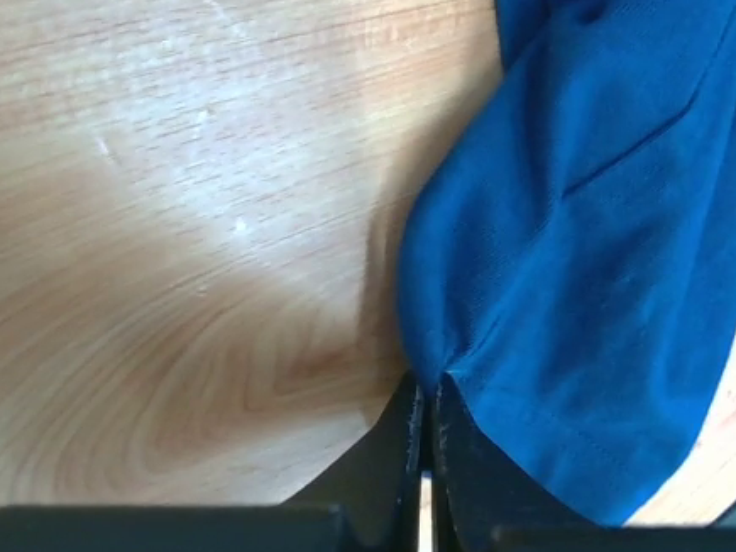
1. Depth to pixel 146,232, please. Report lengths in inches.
Roughly 4.3 in.
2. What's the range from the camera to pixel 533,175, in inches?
Maybe 5.6 in.
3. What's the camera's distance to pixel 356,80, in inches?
Roughly 4.7 in from the viewpoint.
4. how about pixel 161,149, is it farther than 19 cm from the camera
No
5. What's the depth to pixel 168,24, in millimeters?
About 102 mm from the camera.
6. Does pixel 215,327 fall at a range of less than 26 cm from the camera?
Yes
